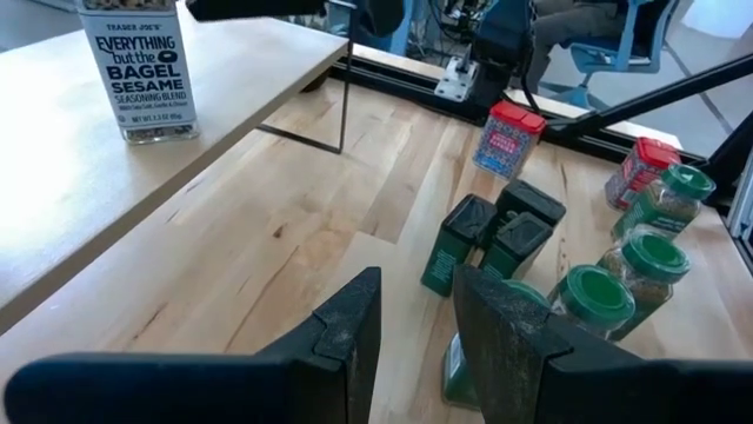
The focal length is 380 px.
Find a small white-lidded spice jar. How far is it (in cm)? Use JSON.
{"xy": [132, 27], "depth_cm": 18.4}
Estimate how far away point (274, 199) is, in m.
0.425
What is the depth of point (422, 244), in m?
0.407
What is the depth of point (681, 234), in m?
0.492
